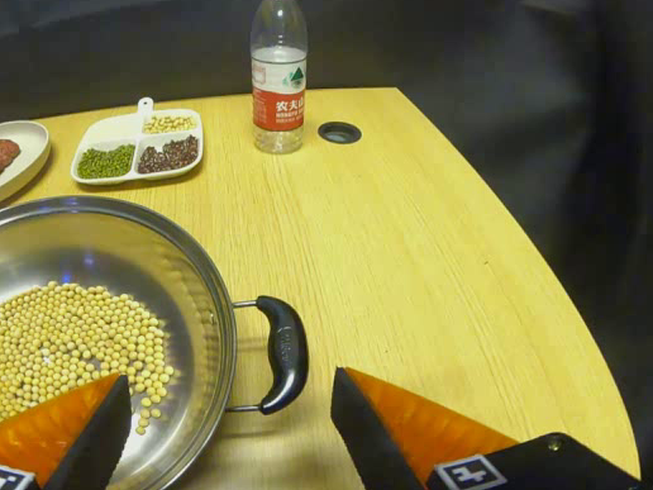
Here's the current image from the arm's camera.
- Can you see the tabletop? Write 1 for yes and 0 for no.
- 1
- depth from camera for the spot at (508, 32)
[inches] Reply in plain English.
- 20.5 inches, roughly.
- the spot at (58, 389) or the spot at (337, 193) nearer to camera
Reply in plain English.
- The spot at (58, 389) is in front.
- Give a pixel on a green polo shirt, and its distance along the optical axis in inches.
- This photo doesn't show any green polo shirt.
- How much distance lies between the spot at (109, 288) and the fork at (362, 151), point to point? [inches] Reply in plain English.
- This image doesn't seem to have a fork in it.
